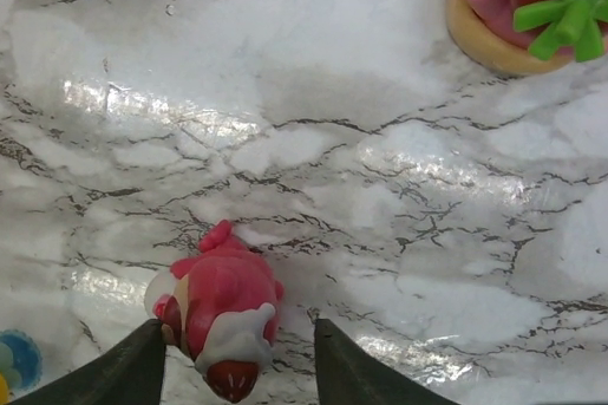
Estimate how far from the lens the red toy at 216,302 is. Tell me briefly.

The distance between the lens and the red toy at 216,302 is 5.3 inches.

